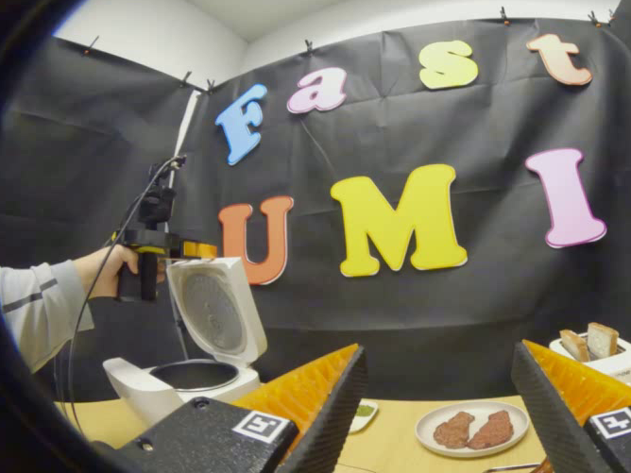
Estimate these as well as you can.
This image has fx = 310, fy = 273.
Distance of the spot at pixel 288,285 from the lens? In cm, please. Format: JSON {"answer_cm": 91.2}
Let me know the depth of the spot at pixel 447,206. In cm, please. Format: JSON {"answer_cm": 71.0}
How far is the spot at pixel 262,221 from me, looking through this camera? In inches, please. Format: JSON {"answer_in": 38.8}
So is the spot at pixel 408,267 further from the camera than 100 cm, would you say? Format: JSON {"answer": false}
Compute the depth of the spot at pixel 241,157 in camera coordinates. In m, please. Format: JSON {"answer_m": 1.080}
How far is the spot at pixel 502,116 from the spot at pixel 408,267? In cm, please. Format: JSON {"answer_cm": 53.7}
